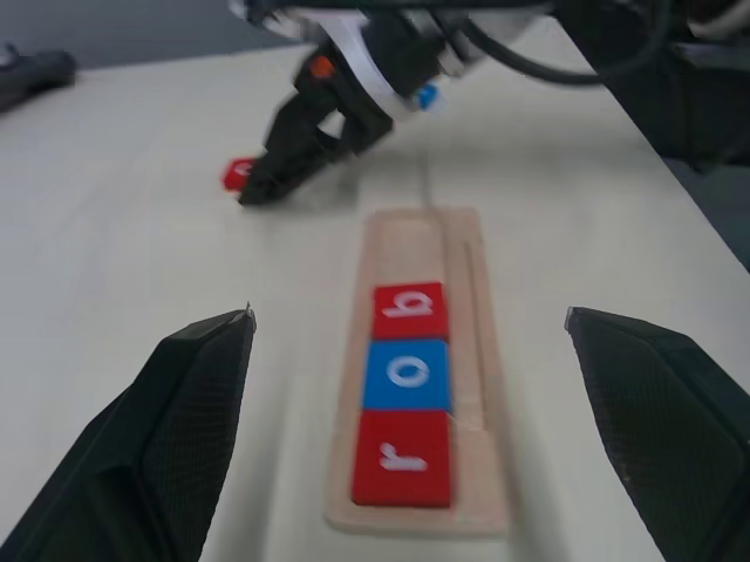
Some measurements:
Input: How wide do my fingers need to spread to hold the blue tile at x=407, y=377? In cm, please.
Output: About 3.0 cm
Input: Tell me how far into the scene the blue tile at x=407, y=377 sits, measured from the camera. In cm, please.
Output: About 16.7 cm
